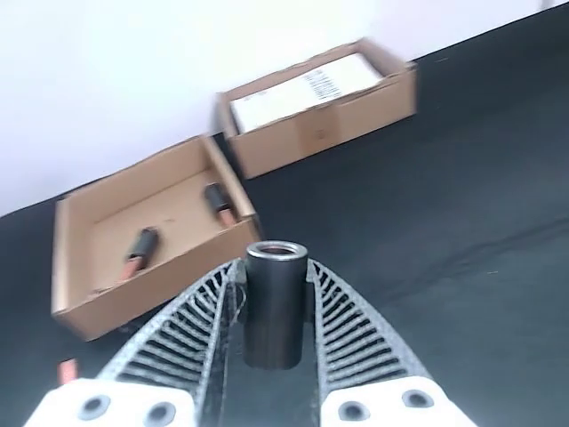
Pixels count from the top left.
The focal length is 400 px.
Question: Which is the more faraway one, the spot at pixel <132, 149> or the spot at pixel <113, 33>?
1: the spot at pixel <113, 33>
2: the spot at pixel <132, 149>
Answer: 2

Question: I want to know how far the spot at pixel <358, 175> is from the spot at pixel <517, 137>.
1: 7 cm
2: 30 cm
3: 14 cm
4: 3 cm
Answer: 3

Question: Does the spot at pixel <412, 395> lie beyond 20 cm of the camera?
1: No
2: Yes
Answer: 1

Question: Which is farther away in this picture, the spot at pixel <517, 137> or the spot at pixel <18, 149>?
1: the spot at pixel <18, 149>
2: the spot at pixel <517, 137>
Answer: 1

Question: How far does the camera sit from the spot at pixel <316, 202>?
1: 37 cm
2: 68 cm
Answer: 1

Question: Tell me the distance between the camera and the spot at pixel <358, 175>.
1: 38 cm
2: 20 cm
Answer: 1

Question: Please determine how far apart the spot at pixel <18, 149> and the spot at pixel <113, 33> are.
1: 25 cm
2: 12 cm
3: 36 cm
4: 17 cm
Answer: 4

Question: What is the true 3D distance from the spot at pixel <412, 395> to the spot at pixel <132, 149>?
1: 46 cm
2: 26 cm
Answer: 1

